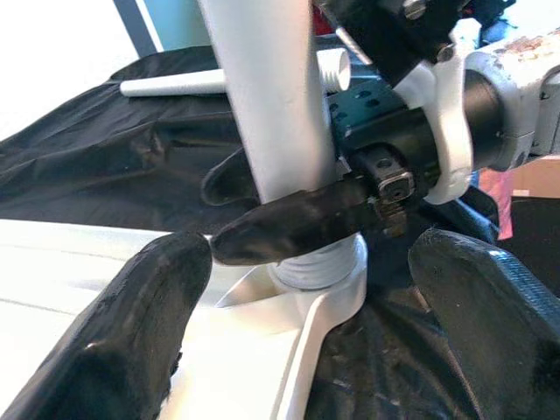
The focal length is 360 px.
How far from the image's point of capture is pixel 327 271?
17.4 cm

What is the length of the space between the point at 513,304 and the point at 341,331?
0.422 feet

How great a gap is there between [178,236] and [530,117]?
0.478ft

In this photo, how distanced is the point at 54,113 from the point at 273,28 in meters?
0.691

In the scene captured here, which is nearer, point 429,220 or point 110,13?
point 429,220

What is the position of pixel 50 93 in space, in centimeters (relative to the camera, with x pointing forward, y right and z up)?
(69.7, -45.6, 23.1)

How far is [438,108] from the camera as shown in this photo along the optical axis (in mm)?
129

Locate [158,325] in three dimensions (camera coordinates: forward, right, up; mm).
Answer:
(70, -24, -23)

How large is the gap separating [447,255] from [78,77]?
0.865 metres

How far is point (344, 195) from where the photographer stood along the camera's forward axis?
5.48 inches

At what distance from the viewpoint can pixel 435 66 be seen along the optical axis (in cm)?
11.4

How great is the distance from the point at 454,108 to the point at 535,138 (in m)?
0.052

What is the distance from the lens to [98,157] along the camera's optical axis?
1.434ft

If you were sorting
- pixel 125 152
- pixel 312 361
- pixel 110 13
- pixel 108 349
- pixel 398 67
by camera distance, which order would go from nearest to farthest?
pixel 108 349 → pixel 398 67 → pixel 312 361 → pixel 125 152 → pixel 110 13

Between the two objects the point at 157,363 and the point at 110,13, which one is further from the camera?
the point at 110,13

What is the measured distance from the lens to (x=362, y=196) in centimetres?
13.8

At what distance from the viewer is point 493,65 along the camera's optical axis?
143mm

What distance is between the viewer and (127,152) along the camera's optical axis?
427 millimetres

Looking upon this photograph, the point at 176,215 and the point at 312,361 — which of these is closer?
the point at 312,361

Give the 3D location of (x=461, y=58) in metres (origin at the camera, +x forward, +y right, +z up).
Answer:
(0.118, 0.060, 0.051)

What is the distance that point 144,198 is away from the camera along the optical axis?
0.374 metres

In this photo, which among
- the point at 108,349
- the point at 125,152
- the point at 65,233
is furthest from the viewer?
the point at 125,152

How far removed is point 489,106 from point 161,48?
3.184 ft
